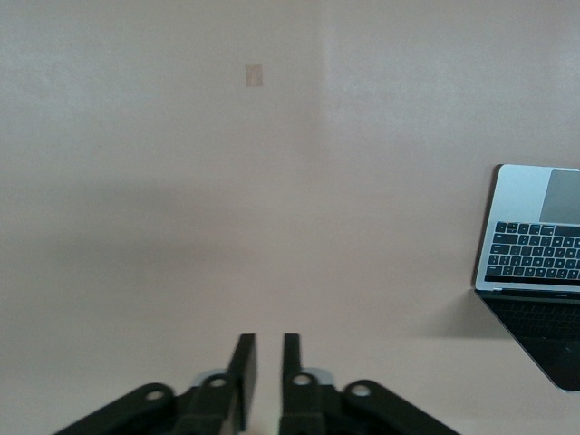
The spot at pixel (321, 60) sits 0.499m from the camera.
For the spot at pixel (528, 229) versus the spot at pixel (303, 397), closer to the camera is the spot at pixel (303, 397).
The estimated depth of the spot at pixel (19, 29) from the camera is 0.481m.
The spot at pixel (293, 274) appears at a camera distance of 0.578m.
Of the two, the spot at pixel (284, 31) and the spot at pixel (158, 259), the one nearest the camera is the spot at pixel (284, 31).
